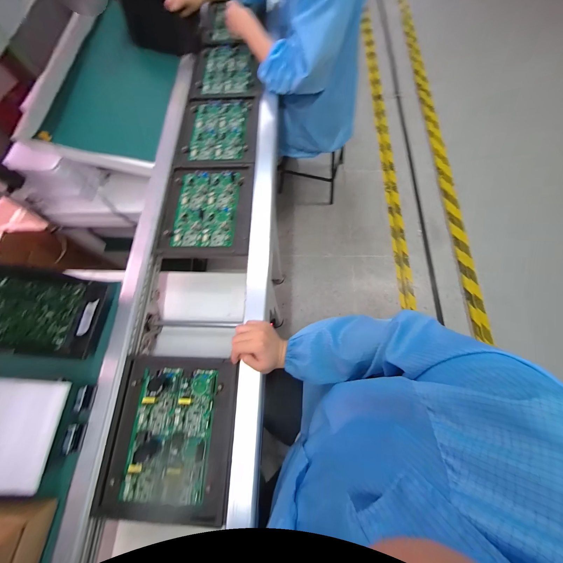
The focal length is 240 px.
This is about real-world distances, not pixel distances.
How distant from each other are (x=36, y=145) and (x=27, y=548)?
2.773ft

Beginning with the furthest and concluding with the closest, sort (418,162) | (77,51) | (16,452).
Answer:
(418,162) > (77,51) > (16,452)

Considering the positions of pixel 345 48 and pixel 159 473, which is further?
pixel 345 48

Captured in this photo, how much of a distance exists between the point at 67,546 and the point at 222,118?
3.247ft

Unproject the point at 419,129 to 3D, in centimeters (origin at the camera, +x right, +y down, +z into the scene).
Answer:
(91.7, -100.8, 161.5)

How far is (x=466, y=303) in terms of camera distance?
4.068 feet

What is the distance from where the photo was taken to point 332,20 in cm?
61.9

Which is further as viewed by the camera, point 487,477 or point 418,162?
point 418,162

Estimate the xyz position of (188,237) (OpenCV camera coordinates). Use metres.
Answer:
(-0.227, -0.107, 0.595)

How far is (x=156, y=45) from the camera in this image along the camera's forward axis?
2.639ft

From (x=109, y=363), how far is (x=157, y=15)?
104.7 cm

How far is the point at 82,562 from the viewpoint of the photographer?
40.8cm

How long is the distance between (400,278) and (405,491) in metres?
1.238

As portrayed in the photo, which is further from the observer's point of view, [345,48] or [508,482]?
[345,48]

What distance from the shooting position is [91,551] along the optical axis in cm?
42.2

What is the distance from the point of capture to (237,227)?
0.592 meters

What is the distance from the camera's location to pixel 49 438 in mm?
395

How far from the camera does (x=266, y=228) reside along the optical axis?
0.591 meters

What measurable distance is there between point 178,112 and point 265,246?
0.534m

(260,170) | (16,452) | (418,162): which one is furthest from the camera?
(418,162)

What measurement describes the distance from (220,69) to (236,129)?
0.282 metres

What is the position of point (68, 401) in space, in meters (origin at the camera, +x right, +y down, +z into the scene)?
(-0.384, 0.216, 0.440)

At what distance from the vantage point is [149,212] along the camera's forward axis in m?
0.609
